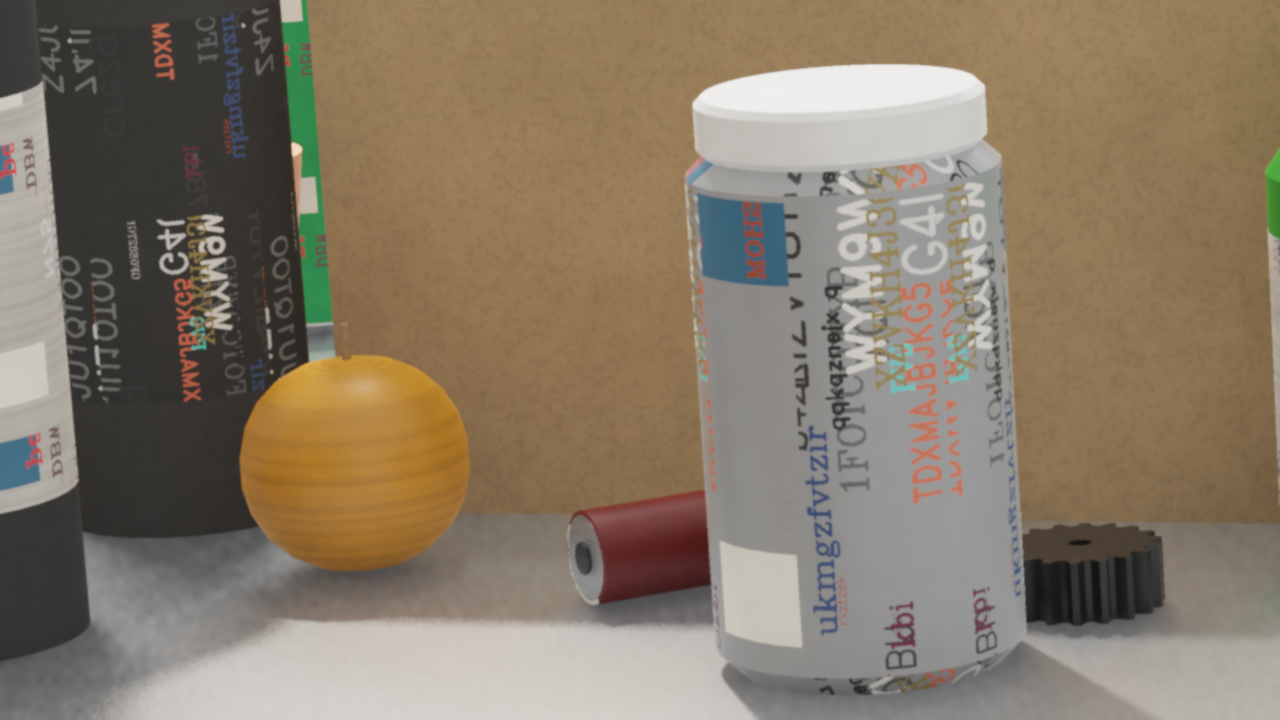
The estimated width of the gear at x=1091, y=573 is 0.04 meters.
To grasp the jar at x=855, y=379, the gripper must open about 0.08 meters.
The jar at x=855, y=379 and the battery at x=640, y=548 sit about 0.14 meters from each other.
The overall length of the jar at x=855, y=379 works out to 0.16 meters.
